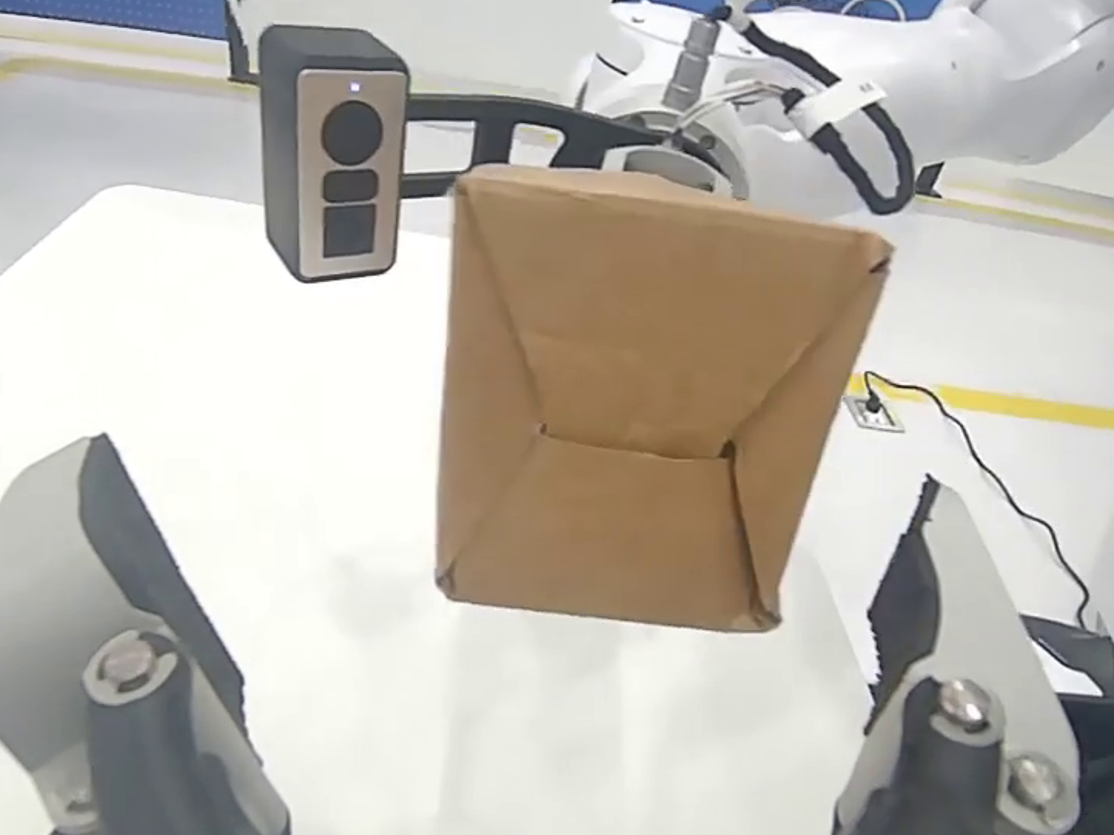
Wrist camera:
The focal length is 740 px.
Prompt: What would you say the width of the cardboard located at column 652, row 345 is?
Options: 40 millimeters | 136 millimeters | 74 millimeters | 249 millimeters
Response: 74 millimeters

